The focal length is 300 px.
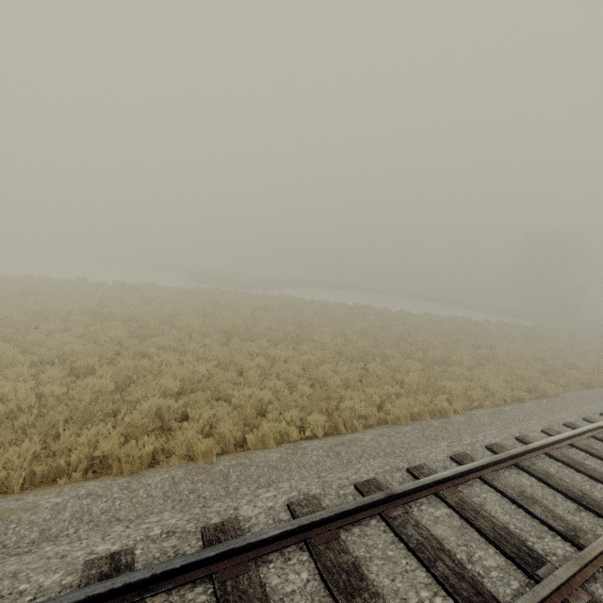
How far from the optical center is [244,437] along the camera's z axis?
6223 millimetres

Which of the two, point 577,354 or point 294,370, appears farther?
point 577,354

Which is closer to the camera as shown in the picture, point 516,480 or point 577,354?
point 516,480

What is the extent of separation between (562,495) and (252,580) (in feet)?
16.6

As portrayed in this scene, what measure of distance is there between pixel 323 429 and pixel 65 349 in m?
7.82

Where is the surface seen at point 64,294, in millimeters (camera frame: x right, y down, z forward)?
(-13631, -406, 17344)

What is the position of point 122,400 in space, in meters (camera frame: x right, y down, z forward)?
(-4.26, 2.37, 7.19)

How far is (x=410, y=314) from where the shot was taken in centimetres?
2673

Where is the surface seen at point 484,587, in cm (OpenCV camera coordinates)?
(190, 297, 313)

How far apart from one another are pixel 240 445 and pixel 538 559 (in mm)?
4825

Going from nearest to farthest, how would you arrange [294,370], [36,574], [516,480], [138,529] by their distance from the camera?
[36,574] < [138,529] < [516,480] < [294,370]

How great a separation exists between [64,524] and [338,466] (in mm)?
3710

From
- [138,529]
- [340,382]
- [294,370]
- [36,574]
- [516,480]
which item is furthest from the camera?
[294,370]

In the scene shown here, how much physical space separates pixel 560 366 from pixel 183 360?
17.6 m

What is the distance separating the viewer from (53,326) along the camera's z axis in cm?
1108

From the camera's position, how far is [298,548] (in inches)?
132

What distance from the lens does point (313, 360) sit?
1097 cm

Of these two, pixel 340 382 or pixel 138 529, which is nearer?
pixel 138 529

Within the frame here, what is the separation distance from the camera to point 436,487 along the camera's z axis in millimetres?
4508

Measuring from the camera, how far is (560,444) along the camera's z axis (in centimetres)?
632

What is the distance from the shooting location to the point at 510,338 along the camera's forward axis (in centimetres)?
2133

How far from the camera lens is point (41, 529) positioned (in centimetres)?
335

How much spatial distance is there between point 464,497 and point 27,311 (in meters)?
15.7
